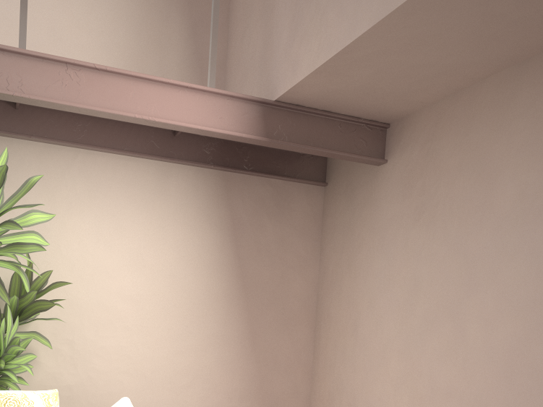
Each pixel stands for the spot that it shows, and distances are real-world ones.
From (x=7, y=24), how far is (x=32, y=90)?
1.00m

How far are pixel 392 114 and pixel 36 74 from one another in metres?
1.75

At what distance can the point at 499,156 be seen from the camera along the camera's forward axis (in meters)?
2.92

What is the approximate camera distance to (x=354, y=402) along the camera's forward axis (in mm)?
3644

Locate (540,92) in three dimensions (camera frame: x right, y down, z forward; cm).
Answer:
(105, -41, 277)

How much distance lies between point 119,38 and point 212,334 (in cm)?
179

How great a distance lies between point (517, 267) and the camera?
2683mm

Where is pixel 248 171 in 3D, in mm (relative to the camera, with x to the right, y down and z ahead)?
(-142, -182, 4166)

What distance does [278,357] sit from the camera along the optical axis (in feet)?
13.5

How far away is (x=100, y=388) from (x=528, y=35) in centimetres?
273

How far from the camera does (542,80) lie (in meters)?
2.77

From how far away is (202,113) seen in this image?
11.1 feet

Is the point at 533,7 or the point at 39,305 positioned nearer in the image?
the point at 533,7

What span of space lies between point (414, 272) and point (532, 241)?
78 cm

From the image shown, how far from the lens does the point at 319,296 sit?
14.0 ft

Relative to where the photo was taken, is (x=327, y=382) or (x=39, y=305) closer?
(x=39, y=305)

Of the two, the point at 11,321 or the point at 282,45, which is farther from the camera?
the point at 282,45

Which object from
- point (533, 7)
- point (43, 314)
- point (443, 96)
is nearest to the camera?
point (533, 7)

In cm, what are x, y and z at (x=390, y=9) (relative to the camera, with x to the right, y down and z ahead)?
(42, -67, 258)

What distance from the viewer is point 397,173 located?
3.63 m

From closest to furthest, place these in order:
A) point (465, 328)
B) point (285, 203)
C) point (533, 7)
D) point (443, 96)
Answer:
point (533, 7), point (465, 328), point (443, 96), point (285, 203)

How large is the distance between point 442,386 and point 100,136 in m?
2.32

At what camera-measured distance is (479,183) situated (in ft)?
9.86
